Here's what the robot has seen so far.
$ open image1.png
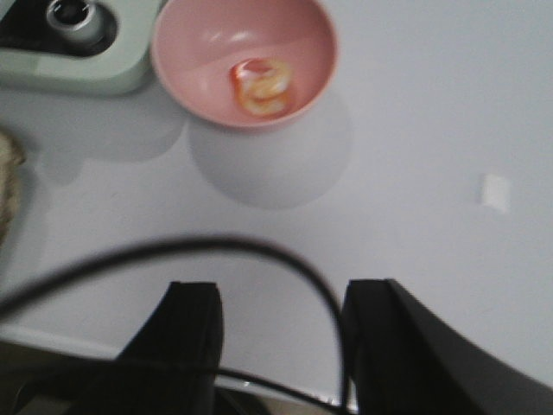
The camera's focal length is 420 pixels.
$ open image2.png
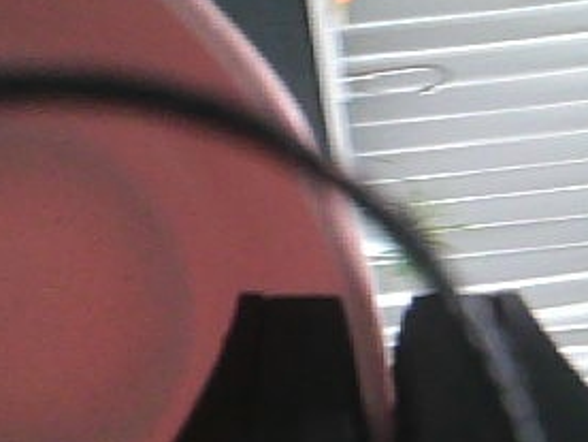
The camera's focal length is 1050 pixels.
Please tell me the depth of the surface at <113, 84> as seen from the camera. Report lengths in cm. 14.3 cm
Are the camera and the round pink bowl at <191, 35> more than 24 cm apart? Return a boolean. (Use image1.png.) true
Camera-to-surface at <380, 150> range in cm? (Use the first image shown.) 34.6 cm
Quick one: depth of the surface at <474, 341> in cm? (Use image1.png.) 30.5 cm
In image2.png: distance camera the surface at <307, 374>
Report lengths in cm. 10.2 cm
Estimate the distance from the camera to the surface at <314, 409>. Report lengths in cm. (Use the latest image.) 9.8 cm
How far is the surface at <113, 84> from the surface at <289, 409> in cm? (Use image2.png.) 6.2 cm
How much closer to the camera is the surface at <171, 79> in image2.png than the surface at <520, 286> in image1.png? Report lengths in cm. 18.0 cm
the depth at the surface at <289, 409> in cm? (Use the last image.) 9.9 cm
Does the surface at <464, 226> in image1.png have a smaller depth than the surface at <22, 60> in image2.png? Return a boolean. false
